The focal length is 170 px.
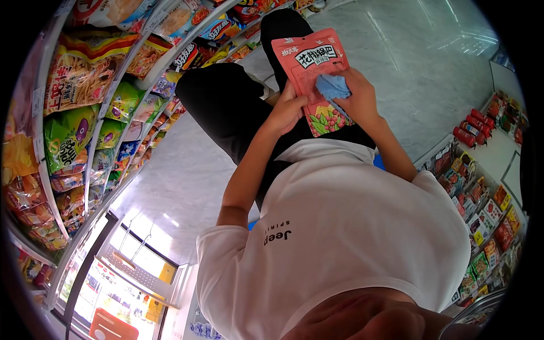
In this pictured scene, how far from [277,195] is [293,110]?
0.180 metres

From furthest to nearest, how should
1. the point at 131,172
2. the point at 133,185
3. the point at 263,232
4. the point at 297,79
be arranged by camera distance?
the point at 133,185 > the point at 131,172 > the point at 297,79 > the point at 263,232

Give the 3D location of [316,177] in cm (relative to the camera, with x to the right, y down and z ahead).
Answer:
(9.3, 1.0, 32.5)

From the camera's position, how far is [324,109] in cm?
35.7

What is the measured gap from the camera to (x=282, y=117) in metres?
0.346

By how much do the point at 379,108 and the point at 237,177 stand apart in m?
1.185

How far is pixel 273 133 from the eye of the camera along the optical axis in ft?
1.202

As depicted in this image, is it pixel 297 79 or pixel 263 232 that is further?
pixel 297 79

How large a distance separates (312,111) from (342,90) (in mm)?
96

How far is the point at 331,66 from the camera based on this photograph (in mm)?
318

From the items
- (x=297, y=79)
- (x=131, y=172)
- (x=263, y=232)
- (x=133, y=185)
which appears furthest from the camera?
(x=133, y=185)

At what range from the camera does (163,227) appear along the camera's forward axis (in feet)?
6.381

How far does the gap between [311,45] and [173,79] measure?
1.714 feet

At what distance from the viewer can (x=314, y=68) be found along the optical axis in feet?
1.064

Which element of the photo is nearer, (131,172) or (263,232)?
(263,232)

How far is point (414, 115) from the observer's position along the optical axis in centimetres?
106.8

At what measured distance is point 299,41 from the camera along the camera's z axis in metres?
0.321

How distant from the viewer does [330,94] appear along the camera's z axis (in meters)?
0.300

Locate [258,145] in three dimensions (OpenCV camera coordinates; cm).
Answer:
(-1.9, -5.8, 37.7)

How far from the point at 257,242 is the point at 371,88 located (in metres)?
0.369

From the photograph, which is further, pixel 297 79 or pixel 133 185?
pixel 133 185

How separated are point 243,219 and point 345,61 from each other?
1.515 feet

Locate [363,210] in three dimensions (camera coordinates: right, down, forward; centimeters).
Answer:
(14.0, 5.6, 22.2)
